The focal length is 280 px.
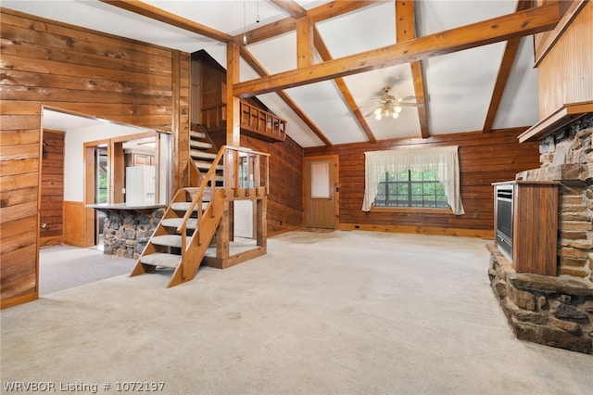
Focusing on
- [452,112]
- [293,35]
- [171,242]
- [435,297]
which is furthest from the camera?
[452,112]

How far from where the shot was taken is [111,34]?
354cm

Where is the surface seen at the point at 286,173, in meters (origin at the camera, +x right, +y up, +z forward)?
(-0.26, 0.62, 7.34)

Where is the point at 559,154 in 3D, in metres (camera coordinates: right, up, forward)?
(2.23, 0.37, 2.36)

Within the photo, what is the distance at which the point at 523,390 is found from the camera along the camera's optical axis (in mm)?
1464

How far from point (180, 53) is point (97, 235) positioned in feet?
13.0

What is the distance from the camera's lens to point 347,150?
302 inches

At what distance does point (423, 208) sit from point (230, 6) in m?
5.84

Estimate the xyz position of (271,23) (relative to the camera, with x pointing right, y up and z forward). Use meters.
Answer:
(-0.36, 2.55, 4.07)

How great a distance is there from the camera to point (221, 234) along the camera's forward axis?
3.72 metres

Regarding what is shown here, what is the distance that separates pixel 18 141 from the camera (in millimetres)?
2662

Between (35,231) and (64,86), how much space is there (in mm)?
1585

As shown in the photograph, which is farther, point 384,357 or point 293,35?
point 293,35

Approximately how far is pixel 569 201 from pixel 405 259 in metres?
2.43

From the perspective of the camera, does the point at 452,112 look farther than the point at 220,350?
Yes

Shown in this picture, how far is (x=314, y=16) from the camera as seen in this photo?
149 inches

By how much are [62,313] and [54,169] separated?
5.04 m

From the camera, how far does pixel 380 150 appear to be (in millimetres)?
7246

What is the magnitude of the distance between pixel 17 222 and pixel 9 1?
2110 mm

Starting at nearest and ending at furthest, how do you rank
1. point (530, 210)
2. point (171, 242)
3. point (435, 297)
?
point (530, 210) < point (435, 297) < point (171, 242)

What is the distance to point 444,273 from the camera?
3.48 m

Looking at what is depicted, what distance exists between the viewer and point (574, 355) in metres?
1.80
